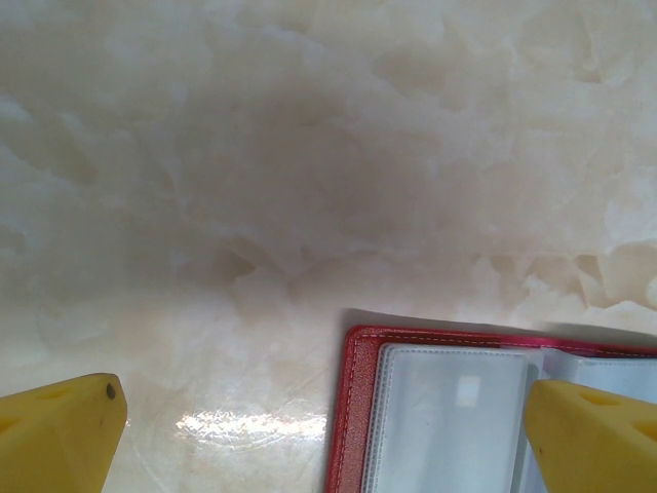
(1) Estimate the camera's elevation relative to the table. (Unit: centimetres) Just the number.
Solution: 13.4
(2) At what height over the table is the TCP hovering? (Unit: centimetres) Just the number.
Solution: 4.5
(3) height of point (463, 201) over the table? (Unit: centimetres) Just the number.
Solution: 0.0
